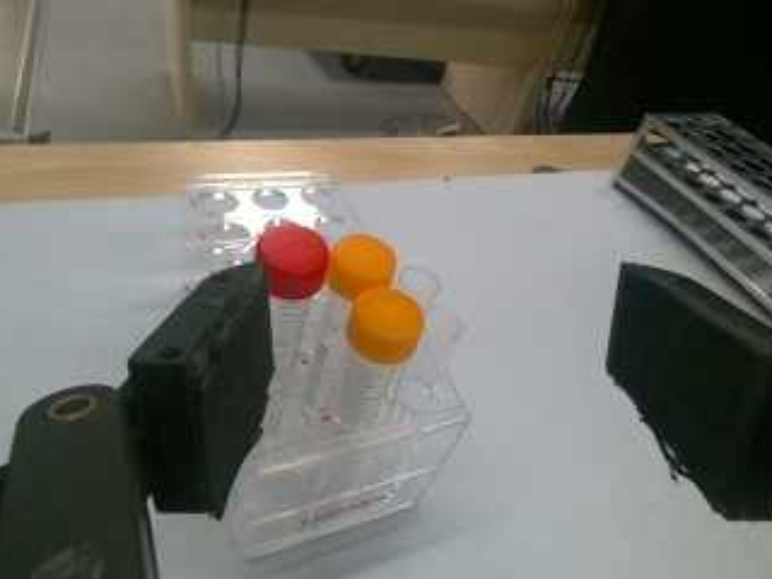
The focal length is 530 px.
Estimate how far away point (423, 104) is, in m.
2.180
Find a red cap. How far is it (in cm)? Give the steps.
Pixel: (290, 244)
Edge pixels: (291, 225), (291, 297)
Span in the image = 297 - 225 = 72 px
True span ~ 2.1 cm
Distance from the camera = focal length * true span / span in the image = 530 * 2.1 / 72 = 15.5 cm
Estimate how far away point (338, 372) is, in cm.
17.0
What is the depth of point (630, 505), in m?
0.259
